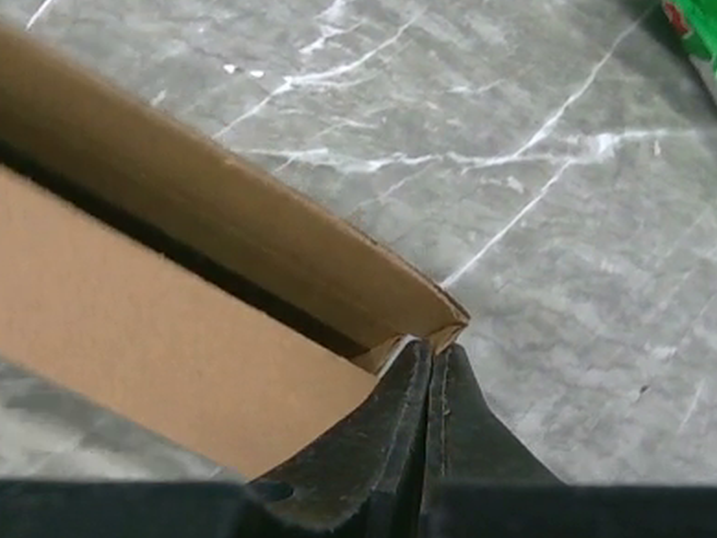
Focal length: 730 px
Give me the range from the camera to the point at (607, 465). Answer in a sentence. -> The estimated depth of the point at (607, 465) from the camera is 0.308 meters.
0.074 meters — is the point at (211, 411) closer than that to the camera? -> no
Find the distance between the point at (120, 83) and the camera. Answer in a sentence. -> The distance between the lens and the point at (120, 83) is 0.295 meters.
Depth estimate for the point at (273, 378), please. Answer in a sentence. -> The point at (273, 378) lies at roughly 0.161 meters from the camera.
